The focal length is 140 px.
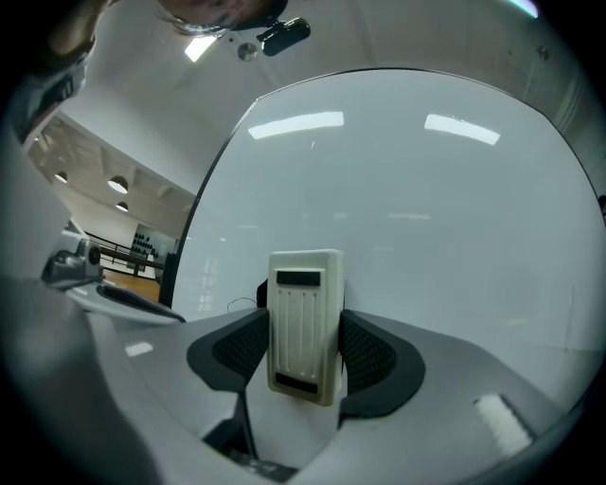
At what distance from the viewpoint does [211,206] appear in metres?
0.221

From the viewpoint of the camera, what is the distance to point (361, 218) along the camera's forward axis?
0.414ft

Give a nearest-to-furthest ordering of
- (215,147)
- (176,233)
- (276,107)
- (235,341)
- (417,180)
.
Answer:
(235,341) → (417,180) → (276,107) → (215,147) → (176,233)

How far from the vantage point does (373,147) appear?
0.145 meters

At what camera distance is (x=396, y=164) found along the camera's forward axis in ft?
0.422

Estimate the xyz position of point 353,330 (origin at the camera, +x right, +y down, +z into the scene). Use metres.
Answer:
(0.027, 0.049, 0.068)

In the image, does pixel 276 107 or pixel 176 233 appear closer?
pixel 276 107

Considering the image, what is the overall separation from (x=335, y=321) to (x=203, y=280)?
0.191m

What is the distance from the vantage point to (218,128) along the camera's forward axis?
164.4 centimetres

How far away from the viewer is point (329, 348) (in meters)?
0.076

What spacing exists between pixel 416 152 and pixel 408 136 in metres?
0.030

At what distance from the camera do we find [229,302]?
0.150 metres

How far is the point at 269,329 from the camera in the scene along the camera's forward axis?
0.088 metres

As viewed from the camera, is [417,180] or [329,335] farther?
[417,180]

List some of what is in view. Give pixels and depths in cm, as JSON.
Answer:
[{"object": "eraser", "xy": [304, 321], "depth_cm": 8.2}, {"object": "thin scribble", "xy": [240, 305], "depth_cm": 14.3}]

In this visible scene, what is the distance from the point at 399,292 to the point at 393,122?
0.709ft

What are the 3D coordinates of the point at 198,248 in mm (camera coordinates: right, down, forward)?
(-171, 14, 200)

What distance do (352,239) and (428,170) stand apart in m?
0.114
